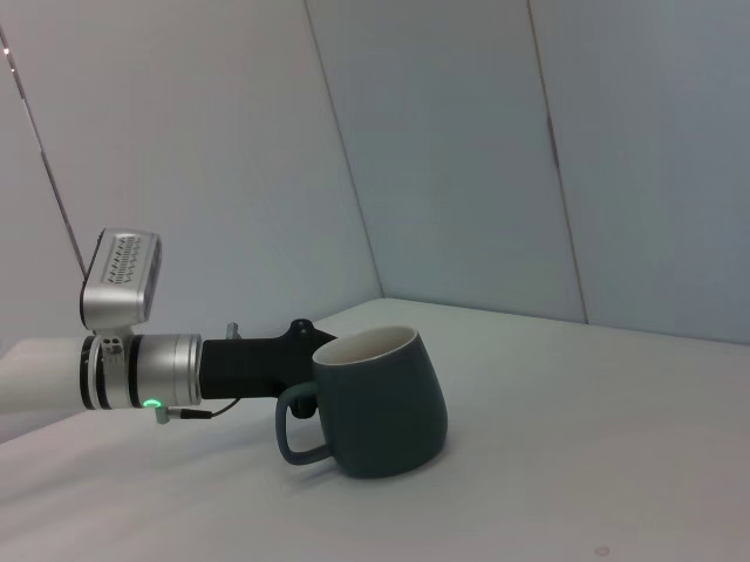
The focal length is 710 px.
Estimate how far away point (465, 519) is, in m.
0.428
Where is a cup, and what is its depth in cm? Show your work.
Pixel: (377, 404)
Edges: (276, 433), (438, 386)
Size in pixels = √((438 − 276)² + (433 − 386)²) = 169 px
True size ≈ 12.8 cm
Distance = focal length × true size ÷ size in pixels = 710 × 12.8 ÷ 169 = 53.8 cm
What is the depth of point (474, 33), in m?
0.710
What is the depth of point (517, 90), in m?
0.686
